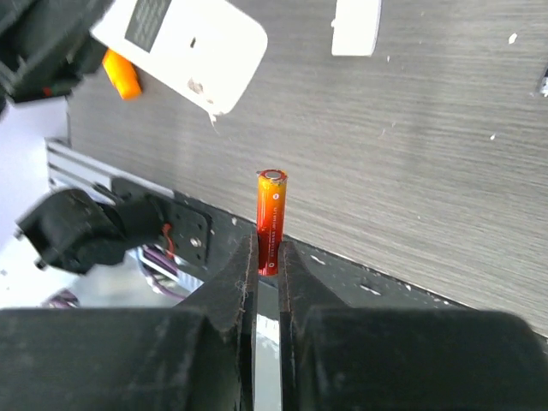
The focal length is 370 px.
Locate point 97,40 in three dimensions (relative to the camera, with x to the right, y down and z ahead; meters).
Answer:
(-0.105, -0.098, 0.220)

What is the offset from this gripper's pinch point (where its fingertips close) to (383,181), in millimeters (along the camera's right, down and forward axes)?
(92, -37, 154)

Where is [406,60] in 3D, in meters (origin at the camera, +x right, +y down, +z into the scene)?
(0.099, -0.108, 0.274)

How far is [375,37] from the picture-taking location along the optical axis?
0.923 feet

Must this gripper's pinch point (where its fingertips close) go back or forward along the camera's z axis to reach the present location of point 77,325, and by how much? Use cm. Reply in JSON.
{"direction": "back", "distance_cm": 11.6}

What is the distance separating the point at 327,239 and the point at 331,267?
0.028 meters

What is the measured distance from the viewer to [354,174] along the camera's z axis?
0.318 metres

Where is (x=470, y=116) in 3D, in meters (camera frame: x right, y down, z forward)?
(0.137, -0.062, 0.256)

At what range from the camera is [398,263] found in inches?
12.21

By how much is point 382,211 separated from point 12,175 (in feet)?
2.031

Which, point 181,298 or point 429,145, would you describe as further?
point 181,298

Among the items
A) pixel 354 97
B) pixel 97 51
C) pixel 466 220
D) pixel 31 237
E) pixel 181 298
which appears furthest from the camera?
pixel 181 298

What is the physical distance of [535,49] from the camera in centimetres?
22.7

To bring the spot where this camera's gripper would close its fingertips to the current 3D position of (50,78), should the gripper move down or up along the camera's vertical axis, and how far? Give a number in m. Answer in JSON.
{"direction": "up", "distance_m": 0.088}

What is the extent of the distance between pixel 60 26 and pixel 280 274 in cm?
17.8

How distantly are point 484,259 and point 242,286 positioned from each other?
0.787 ft

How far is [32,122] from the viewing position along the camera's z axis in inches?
24.36

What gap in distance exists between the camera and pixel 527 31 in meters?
0.227

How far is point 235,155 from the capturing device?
1.294 ft

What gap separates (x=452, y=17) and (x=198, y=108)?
0.264 metres

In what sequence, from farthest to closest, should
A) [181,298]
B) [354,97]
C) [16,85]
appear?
[181,298] → [354,97] → [16,85]

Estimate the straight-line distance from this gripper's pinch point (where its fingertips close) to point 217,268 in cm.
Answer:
30.9

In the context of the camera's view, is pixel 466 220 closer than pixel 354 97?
Yes

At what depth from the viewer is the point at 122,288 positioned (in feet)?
1.968

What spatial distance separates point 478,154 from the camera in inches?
10.15

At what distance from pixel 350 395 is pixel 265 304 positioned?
86 millimetres
